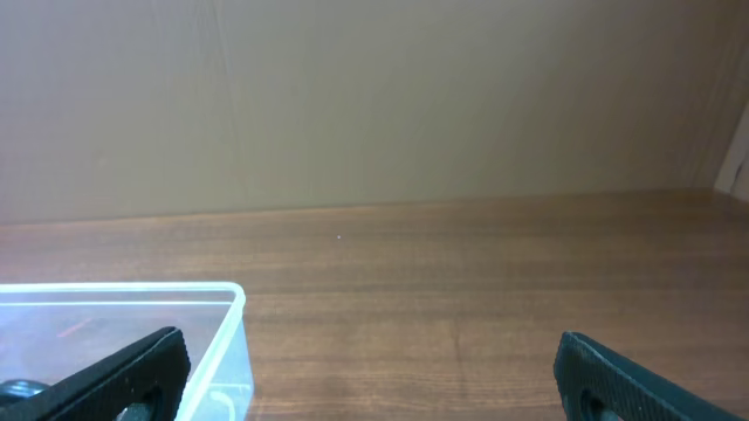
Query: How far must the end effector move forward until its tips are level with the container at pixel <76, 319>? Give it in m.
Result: 0.170 m
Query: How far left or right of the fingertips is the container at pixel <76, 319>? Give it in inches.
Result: 9.6 in left
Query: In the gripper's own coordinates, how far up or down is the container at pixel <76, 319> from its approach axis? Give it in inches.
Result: 5.5 in down
